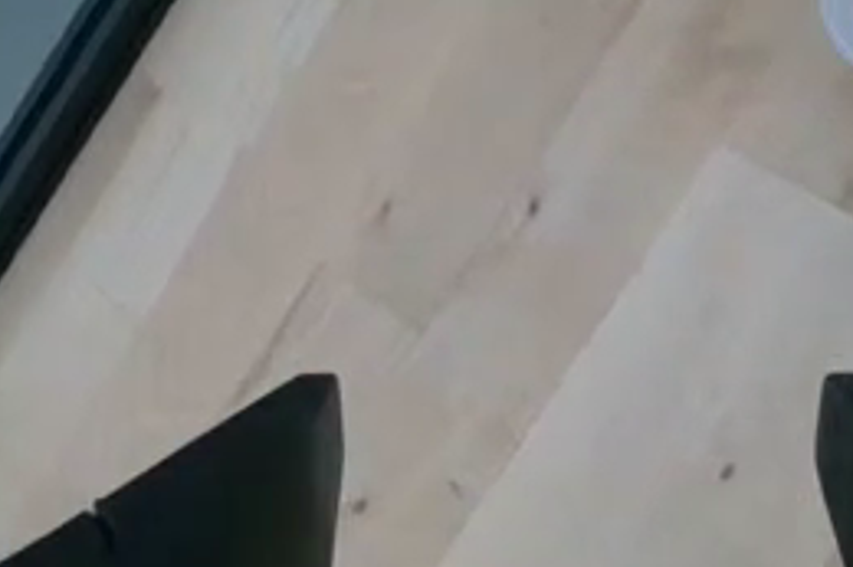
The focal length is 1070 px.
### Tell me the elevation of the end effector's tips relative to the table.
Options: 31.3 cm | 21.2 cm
21.2 cm

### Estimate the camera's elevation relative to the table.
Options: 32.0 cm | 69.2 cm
32.0 cm

